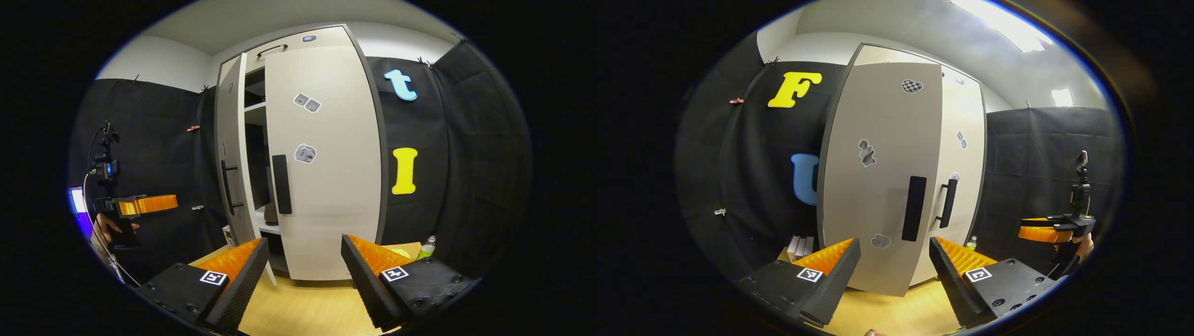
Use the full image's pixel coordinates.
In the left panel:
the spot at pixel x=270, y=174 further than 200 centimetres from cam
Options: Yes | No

No

